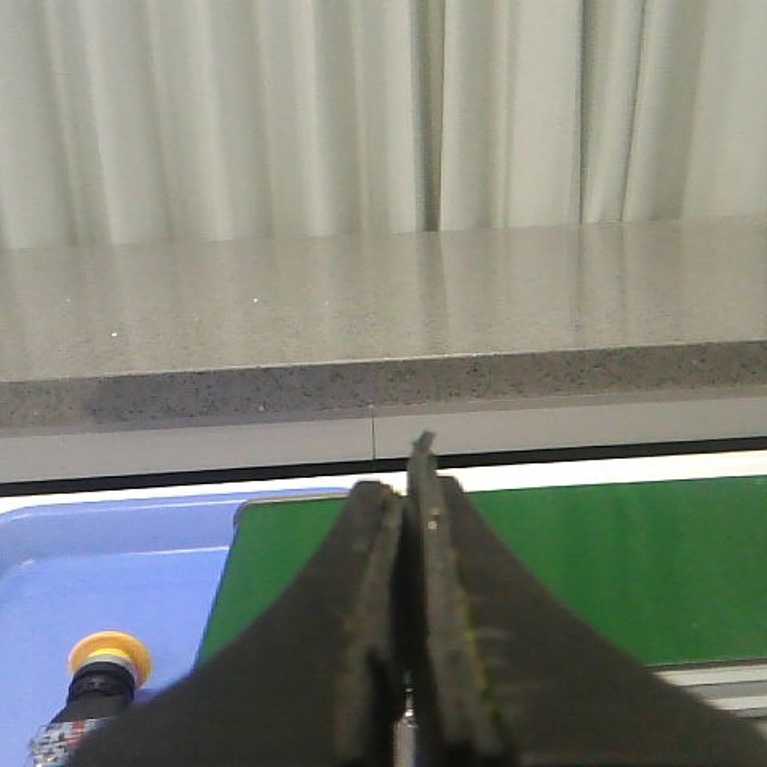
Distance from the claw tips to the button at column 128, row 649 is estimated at 0.323 meters.
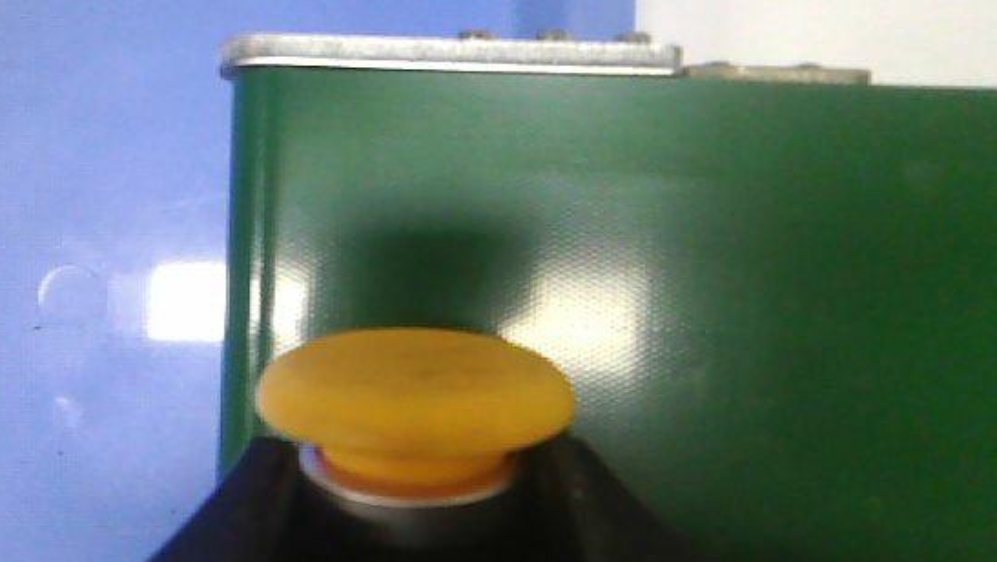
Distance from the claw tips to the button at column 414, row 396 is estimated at 0.022 meters.
